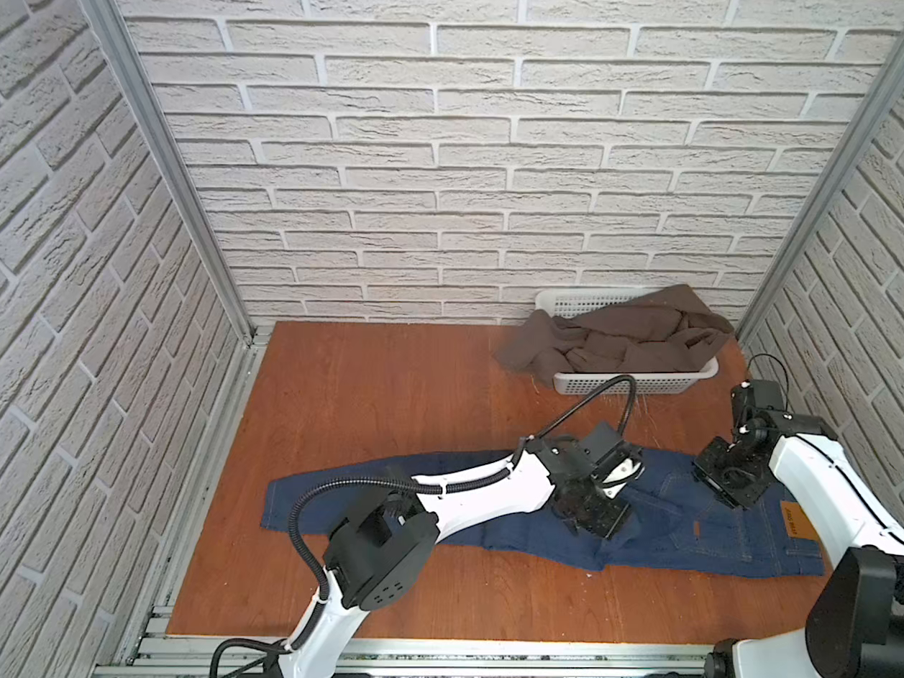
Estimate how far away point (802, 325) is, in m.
1.08
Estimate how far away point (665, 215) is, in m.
1.06
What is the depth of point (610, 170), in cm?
98.1
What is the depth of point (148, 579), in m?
0.90
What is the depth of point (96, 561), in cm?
77.0
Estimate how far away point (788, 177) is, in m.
0.99
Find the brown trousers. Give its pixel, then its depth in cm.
(669, 328), 115.0 cm
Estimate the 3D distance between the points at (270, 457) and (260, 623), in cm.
31.4
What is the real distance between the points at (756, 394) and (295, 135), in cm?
86.3
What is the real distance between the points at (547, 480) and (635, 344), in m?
0.62
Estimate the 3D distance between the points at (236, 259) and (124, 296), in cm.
33.3
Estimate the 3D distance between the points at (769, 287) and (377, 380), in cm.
89.3
